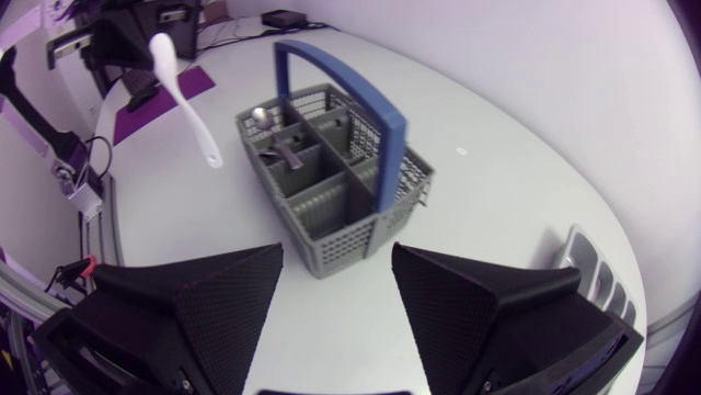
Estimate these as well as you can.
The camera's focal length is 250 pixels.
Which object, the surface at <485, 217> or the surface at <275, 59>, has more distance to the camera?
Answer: the surface at <485, 217>
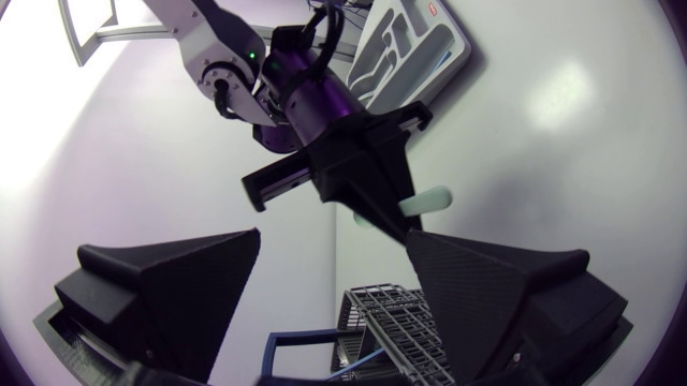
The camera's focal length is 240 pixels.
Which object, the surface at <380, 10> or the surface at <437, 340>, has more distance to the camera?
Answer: the surface at <380, 10>
